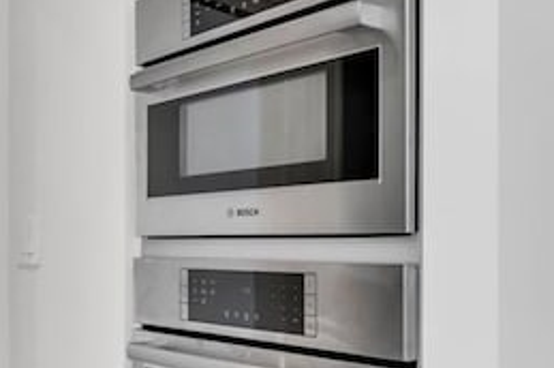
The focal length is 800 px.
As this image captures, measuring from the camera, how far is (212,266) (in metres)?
1.42

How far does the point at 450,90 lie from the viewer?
1.05 metres

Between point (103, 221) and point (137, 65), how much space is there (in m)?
0.34

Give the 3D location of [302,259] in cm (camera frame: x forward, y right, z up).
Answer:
(128, 4, -12)

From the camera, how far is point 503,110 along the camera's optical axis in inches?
40.0

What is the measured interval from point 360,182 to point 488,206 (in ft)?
0.72

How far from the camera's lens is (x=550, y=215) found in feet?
3.61

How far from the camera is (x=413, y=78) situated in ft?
3.69

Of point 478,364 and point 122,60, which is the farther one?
point 122,60

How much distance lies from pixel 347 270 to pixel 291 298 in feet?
0.42

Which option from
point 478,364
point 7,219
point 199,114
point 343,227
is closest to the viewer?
point 478,364

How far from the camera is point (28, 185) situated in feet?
6.52

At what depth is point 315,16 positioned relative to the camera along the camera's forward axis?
1.21 metres

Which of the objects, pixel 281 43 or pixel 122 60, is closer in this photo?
pixel 281 43

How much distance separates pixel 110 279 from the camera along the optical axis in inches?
66.5

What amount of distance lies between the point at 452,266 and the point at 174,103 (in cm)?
71

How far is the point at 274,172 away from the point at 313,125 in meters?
0.11

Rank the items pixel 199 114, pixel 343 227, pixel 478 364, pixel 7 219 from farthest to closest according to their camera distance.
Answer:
1. pixel 7 219
2. pixel 199 114
3. pixel 343 227
4. pixel 478 364

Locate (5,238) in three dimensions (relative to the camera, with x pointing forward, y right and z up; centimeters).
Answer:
(207, -72, -14)

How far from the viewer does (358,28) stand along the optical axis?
1.17 metres

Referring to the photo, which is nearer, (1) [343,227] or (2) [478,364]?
(2) [478,364]

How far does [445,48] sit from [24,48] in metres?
1.31

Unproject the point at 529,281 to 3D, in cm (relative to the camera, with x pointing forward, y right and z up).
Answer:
(105, 31, -12)
